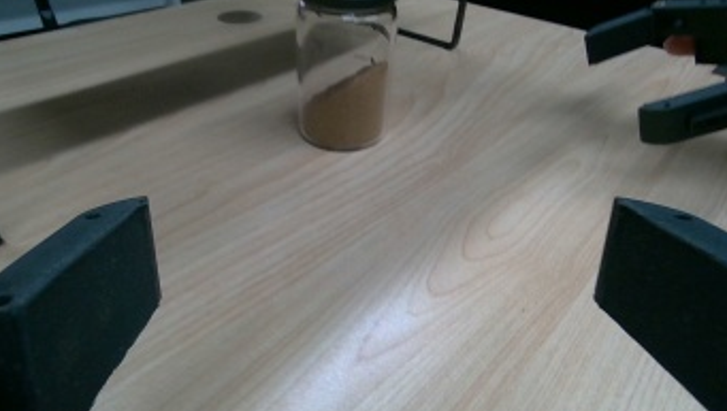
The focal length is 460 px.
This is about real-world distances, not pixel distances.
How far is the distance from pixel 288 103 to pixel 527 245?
151 mm

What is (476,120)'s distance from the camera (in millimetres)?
264

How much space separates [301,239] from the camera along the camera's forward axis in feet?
0.585

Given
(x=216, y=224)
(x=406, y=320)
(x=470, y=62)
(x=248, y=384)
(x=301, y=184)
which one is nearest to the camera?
(x=248, y=384)

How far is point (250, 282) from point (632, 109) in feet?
0.827

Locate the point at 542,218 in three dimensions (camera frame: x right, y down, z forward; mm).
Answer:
(74, 5, 200)

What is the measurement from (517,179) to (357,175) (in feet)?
0.245

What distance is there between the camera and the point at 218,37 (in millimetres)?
337

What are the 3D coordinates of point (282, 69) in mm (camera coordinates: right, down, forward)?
(-54, -90, 299)

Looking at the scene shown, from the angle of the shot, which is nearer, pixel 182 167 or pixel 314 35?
pixel 314 35

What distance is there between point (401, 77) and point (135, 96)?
164 mm

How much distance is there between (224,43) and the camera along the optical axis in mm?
328

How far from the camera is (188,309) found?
149 millimetres

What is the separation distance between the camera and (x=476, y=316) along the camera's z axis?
0.158 metres

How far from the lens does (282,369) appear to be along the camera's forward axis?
13.6cm

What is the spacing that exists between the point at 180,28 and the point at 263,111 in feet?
0.503

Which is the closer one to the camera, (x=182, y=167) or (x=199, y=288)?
(x=199, y=288)

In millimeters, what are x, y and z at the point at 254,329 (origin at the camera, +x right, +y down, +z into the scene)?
(-35, 39, 146)

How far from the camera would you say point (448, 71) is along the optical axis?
1.032 feet

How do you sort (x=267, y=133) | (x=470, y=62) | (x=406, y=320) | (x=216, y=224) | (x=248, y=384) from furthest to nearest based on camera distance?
(x=470, y=62) > (x=267, y=133) > (x=216, y=224) > (x=406, y=320) > (x=248, y=384)

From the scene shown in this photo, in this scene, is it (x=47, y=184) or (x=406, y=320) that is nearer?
(x=406, y=320)

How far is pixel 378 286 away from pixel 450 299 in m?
0.025

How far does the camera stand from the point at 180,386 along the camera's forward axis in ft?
0.423
